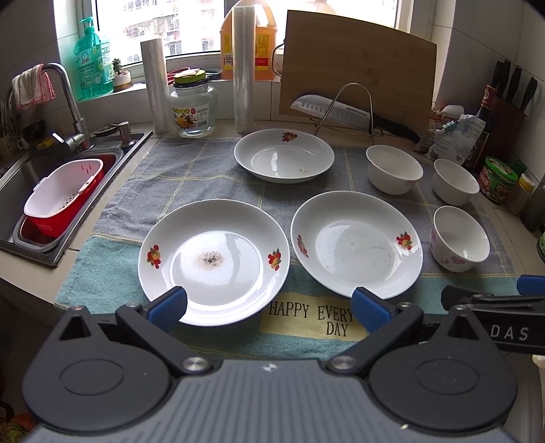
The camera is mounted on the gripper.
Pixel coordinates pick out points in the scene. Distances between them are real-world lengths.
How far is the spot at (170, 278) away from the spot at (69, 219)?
Just about 29.3 cm.

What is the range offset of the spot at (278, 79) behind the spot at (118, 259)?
Depth difference is 24.3 cm.

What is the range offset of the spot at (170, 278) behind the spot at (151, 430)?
I'd say 26.0 cm.

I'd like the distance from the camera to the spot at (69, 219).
Roughly 38.3 cm from the viewpoint.

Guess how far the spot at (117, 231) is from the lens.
I'd say 34.6 cm.

